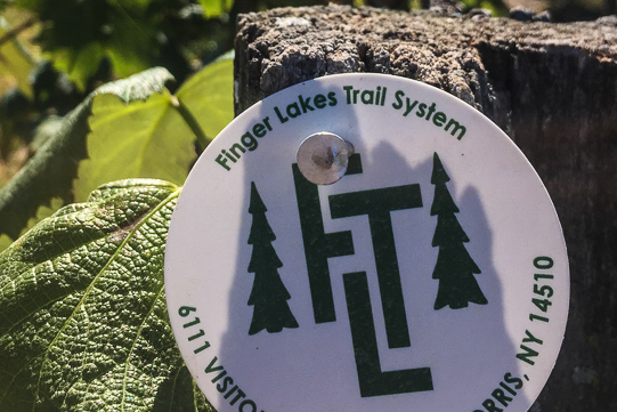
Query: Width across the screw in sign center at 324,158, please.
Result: 1 centimeter
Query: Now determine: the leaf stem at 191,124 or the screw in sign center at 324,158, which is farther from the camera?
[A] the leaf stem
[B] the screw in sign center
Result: A
